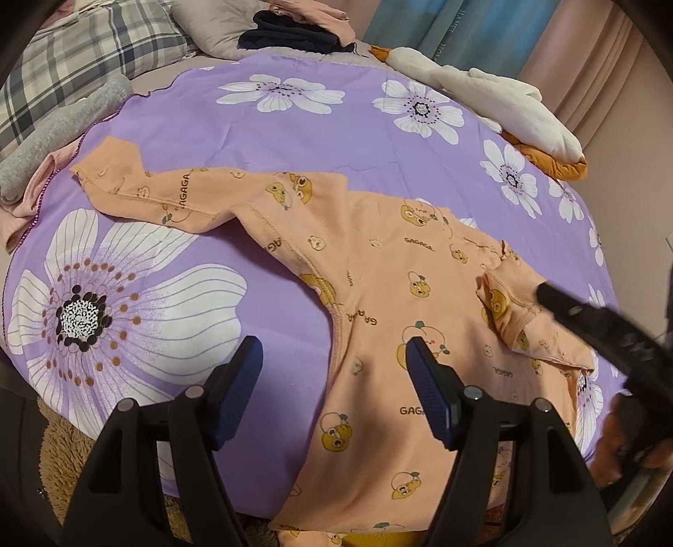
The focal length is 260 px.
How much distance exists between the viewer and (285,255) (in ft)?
0.528

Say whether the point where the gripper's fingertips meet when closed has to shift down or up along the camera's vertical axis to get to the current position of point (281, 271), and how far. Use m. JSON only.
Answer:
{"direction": "up", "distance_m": 0.037}

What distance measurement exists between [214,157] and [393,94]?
1.581ft

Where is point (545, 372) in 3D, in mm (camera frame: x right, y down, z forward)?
(236, 111, 208)

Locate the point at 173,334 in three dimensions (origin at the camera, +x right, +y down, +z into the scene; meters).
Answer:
(-0.102, 0.037, 0.134)

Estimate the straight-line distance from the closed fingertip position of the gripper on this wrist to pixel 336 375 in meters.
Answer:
0.033

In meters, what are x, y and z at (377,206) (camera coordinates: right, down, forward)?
(0.042, -0.070, 0.258)

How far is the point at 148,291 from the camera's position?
14.1 cm

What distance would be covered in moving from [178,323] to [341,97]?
0.520m

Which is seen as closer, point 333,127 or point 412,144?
point 333,127

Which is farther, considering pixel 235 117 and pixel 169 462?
pixel 235 117

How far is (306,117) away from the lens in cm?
35.0

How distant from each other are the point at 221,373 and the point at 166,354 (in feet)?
0.243

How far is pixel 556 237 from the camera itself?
47.1 cm

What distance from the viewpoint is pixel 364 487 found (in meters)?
0.113

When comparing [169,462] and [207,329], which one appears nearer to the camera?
[169,462]

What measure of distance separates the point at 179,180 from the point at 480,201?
0.421 metres

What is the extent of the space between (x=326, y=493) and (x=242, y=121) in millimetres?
400

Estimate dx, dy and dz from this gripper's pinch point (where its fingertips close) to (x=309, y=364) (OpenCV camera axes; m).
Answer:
(-0.017, 0.021, 0.022)

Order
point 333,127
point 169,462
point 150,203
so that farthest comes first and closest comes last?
point 333,127 > point 150,203 > point 169,462

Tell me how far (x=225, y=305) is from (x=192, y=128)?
0.839ft

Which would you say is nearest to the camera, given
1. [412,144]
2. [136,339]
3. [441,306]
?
[136,339]

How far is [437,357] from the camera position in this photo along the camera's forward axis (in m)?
0.180

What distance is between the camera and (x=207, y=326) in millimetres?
143

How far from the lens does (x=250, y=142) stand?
267mm

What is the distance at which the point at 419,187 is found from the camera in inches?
12.72

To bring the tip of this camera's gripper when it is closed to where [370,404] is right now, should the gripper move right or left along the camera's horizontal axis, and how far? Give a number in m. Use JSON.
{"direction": "right", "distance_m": 0.020}
